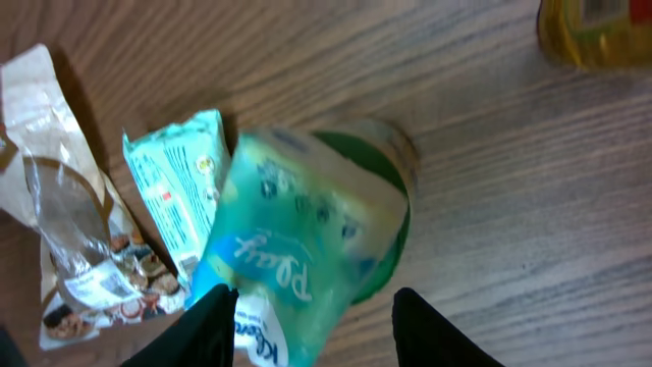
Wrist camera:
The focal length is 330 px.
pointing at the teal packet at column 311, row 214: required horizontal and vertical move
left 0.3 cm, then up 2.7 cm
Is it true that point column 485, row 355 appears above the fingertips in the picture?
no
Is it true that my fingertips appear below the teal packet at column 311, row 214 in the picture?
yes
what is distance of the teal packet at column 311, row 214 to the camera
8.7 cm
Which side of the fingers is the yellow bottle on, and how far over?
right 8.5 cm
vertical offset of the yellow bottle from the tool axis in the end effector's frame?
up 7.1 cm
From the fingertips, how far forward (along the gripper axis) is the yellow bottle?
4.2 cm
